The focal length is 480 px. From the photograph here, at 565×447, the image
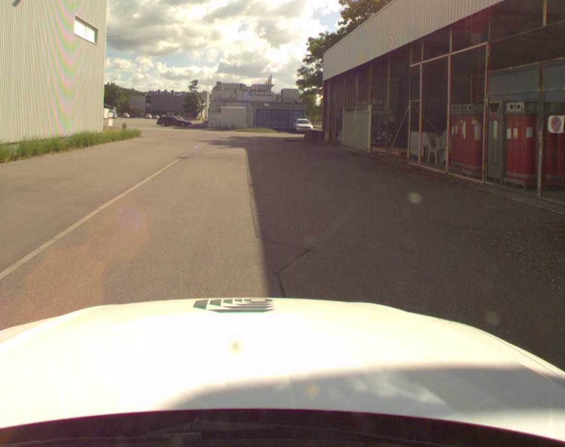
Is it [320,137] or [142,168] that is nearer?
[142,168]

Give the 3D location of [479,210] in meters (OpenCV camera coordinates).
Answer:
(3.19, -0.27, 8.57)

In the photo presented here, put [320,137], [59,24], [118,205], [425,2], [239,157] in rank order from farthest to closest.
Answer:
1. [320,137]
2. [59,24]
3. [239,157]
4. [425,2]
5. [118,205]

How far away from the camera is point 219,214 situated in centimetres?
766

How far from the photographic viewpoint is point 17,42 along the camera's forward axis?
17.2 meters

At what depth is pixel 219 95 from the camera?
63.5 meters

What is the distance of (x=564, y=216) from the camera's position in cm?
806

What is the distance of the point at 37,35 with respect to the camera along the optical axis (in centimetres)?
1887

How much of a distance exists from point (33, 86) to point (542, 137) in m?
18.8

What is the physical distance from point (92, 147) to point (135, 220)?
1467 centimetres

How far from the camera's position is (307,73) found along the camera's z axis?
132 ft

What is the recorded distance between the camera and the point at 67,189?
31.2 ft

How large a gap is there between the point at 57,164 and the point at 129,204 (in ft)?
22.1

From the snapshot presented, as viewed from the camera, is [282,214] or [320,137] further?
[320,137]

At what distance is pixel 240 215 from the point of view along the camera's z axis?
7.66m

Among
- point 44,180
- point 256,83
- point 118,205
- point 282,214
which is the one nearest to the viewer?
point 282,214

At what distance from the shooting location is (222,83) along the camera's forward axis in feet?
208

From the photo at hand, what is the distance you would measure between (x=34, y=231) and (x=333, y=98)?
26635 millimetres

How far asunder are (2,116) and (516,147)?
661 inches

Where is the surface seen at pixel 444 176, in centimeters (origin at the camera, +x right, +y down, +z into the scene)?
(404, -125, 1291)

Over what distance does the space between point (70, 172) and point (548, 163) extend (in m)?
11.2

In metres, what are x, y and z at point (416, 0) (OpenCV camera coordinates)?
(4.05, -6.61, 14.14)

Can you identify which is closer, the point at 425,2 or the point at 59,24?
the point at 425,2
